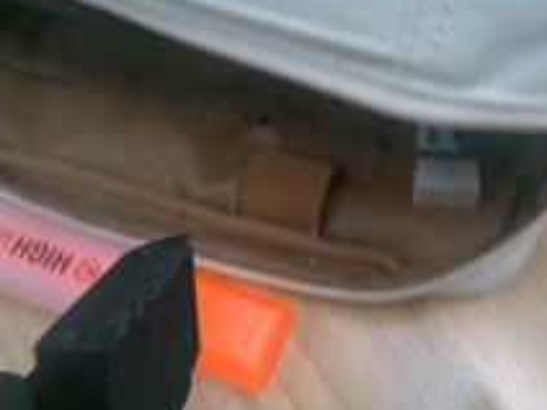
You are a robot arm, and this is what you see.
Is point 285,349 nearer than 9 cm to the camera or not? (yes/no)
no
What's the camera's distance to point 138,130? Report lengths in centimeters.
about 18.9 cm
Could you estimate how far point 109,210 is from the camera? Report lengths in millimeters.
about 176 mm
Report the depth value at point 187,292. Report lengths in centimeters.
about 9.1 cm
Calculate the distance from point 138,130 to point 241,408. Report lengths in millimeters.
about 95 mm
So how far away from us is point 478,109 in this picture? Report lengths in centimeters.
about 10.5 cm
